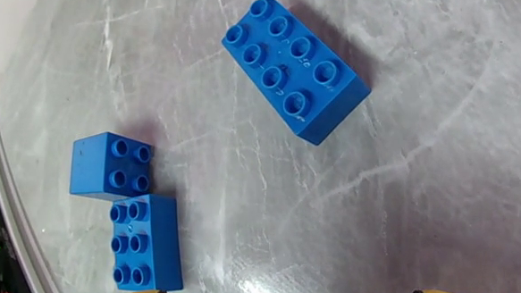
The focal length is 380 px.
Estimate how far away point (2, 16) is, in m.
0.409
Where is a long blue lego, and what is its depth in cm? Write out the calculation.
Position in the image: (294, 68)
Edge pixels: (265, 96), (319, 40)
Size in the image = sqrt((319 - 265)**2 + (96 - 40)**2) = 78 px
True size ~ 3.1 cm
Distance = focal length * true size / size in the image = 380 * 3.1 / 78 = 15.1 cm
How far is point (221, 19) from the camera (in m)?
0.203
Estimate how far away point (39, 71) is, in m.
0.327
